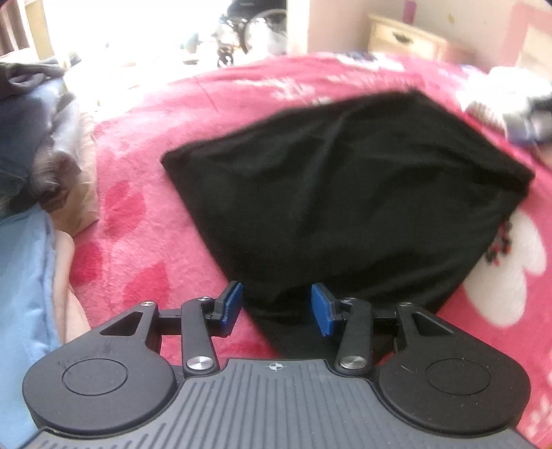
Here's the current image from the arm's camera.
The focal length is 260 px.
Is it more than 300 mm from the camera to the spot at pixel column 384, row 220?
a. No
b. Yes
Answer: a. No
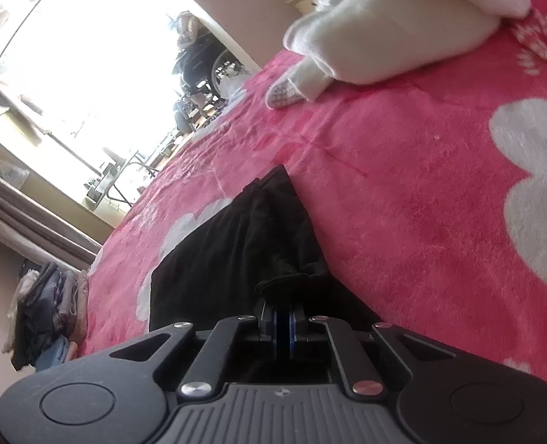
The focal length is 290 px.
Is it more than 100 mm from the camera to the spot at pixel column 383, row 333?
a. No
b. Yes
Answer: a. No
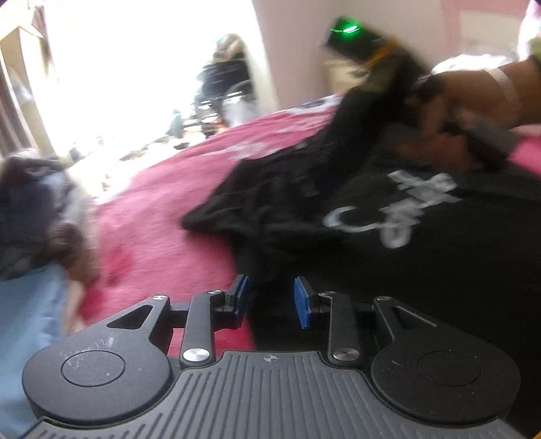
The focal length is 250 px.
Is it more than 900 mm from the camera to the spot at pixel column 343, row 68?
a. No
b. Yes
Answer: b. Yes
